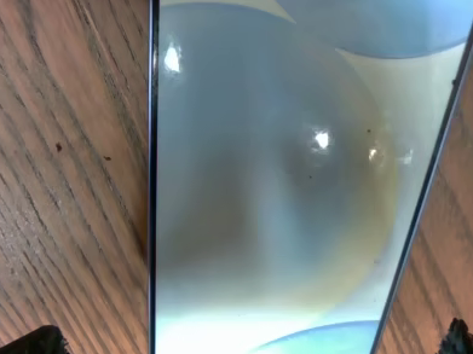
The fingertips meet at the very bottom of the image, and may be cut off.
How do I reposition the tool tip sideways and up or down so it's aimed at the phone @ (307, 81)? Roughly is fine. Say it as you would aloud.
Right: one centimetre, up: six centimetres
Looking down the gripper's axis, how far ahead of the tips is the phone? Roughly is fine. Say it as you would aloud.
Three centimetres
